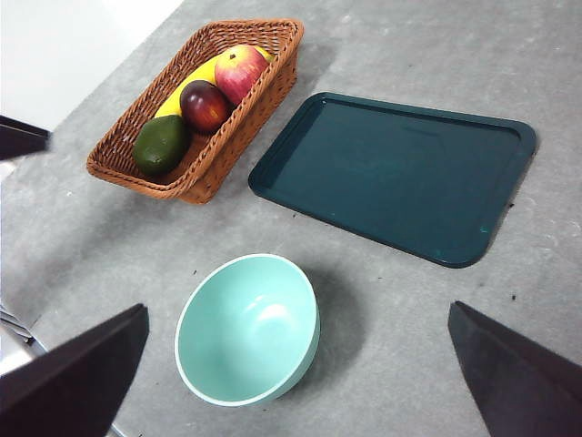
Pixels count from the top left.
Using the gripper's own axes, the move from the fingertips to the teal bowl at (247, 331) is 4.6 centimetres left, 15.7 centimetres down and 20.3 centimetres forward.
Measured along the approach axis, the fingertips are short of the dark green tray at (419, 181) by 27.6 centimetres.
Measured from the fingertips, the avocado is 43.1 centimetres away.
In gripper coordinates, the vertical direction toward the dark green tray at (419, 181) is down.
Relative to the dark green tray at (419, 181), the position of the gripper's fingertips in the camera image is lower.
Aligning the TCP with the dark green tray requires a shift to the right.
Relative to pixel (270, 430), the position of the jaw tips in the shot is higher.
